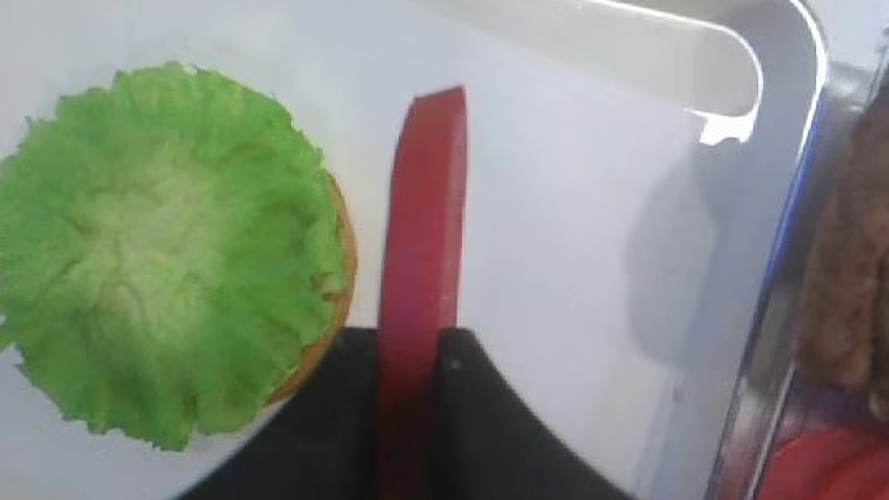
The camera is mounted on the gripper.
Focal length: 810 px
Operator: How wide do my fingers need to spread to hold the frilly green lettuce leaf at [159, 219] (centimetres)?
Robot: 11.4
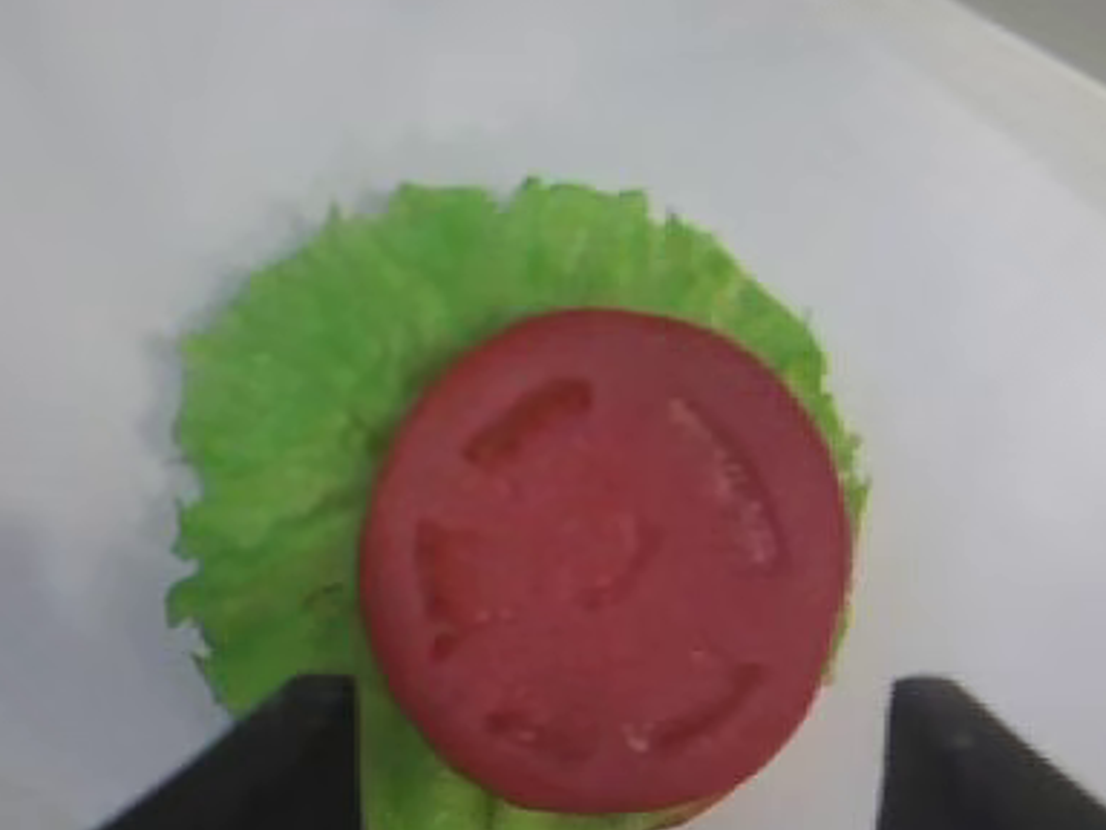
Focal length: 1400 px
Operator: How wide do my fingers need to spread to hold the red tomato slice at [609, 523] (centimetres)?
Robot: 7.7
